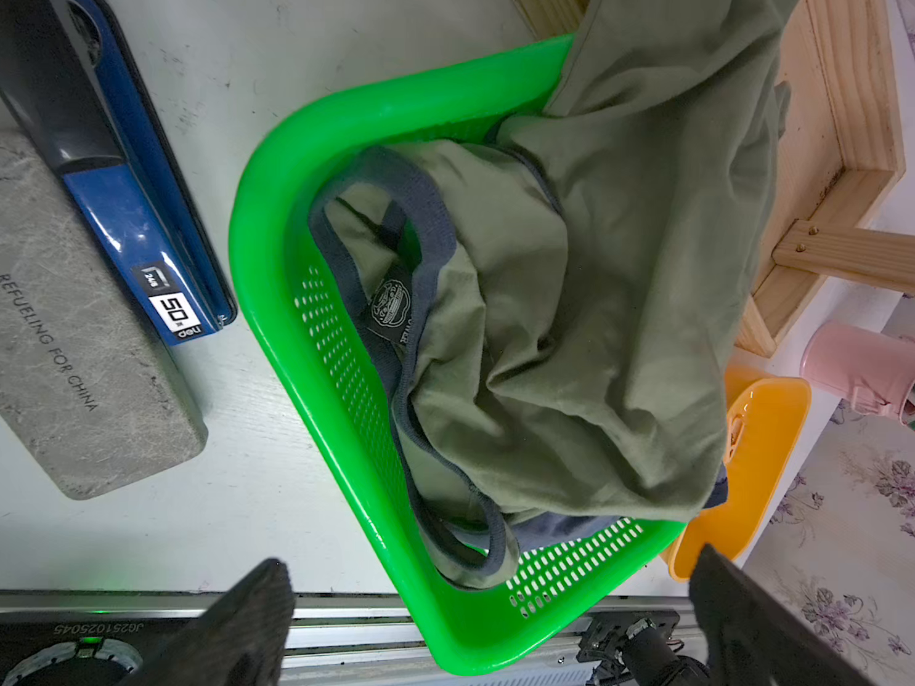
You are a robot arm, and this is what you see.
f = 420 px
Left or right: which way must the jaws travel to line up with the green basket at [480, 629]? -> left
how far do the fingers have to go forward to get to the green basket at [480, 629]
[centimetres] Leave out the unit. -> 12.7
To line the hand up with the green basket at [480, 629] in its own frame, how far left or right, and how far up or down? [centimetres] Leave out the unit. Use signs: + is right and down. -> [-1.2, 23.5]
